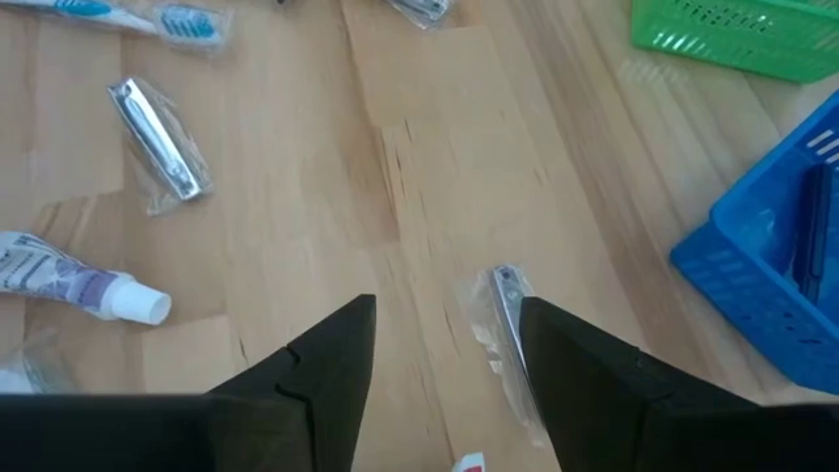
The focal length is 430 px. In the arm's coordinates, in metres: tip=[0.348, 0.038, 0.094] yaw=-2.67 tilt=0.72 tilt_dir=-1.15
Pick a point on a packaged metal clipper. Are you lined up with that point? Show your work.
Packaged metal clipper: pixel (505, 308)
Where the gripper would land, going straight down: (429, 353)
Gap right in the picture ~ 0.038 m
Gap up in the picture ~ 0.022 m
Picture right, in the arm's axes = (cos(yaw), sin(yaw)) = (cos(-2.67), sin(-2.67)) = (-0.891, -0.454)
Picture up, in the arm's axes = (-sin(yaw), cos(yaw)) = (0.454, -0.891)
Move = gap right * picture right + gap up * picture up = 0.038 * (-0.891, -0.454) + 0.022 * (0.454, -0.891) = (-0.024, -0.037) m
Goal = tip + move = (0.348, 0.038) + (-0.024, -0.037) = (0.324, 0.001) m
Length of the move = sqrt((-0.024)**2 + (-0.037)**2) = 0.044 m
Lined up (within 0.02 m)? 0.044 >= 0.02, so no
